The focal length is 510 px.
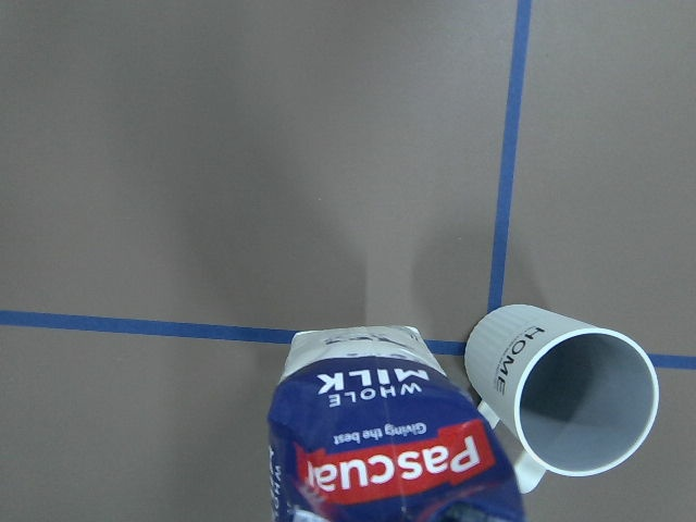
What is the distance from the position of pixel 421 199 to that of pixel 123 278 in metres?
0.212

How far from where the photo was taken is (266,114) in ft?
1.120

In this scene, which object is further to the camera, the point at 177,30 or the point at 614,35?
the point at 614,35

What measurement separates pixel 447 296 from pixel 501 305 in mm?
41

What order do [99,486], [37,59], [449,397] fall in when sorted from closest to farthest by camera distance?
1. [449,397]
2. [37,59]
3. [99,486]

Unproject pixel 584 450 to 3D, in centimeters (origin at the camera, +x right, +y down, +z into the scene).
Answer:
(14.0, 11.1, 29.9)

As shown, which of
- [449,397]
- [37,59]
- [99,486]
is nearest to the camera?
[449,397]

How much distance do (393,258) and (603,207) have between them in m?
0.157

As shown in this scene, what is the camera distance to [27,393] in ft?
1.131

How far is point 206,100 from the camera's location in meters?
0.337

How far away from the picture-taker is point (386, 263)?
1.172 ft

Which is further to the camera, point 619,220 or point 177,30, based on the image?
point 619,220

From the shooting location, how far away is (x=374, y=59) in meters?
0.344

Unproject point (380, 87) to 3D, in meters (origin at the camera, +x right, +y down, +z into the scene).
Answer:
(0.022, -0.121, 0.346)

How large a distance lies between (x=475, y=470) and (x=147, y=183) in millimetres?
284

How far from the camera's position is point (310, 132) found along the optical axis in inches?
13.57

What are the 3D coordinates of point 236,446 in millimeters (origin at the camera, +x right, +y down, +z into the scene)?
(-80, 130, 361)

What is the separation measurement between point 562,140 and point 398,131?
11.8 centimetres

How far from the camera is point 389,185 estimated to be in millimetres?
352

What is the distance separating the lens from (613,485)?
387 millimetres

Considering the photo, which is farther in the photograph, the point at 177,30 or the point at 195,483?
the point at 195,483

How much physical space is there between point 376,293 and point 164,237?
15.1 cm

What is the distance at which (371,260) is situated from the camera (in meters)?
0.356
